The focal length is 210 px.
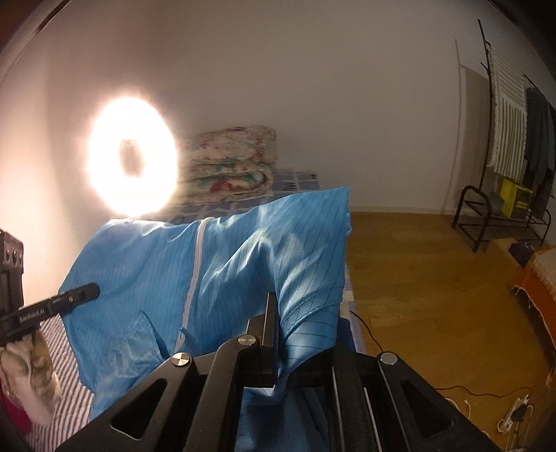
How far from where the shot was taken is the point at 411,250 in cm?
114.0

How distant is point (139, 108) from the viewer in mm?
349

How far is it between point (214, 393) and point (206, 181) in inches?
42.68

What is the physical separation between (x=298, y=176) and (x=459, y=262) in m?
1.15

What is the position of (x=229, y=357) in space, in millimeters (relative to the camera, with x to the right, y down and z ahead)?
(-17, 41, 67)

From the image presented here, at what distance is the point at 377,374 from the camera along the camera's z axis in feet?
0.20

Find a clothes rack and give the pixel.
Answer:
(490, 110)

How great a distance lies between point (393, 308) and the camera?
841mm

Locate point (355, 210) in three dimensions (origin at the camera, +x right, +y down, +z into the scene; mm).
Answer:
(547, -222, 1477)

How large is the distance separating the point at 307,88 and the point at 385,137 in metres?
0.58

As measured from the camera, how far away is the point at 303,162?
4.159ft

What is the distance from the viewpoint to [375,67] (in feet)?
2.87

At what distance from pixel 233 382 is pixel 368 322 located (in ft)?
2.92

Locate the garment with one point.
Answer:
(215, 271)

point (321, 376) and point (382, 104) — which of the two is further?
point (382, 104)

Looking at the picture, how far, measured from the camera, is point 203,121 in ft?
3.57

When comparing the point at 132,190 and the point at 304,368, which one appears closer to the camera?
the point at 304,368

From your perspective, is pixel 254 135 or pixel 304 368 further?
pixel 254 135

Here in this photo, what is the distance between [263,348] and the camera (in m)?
0.07
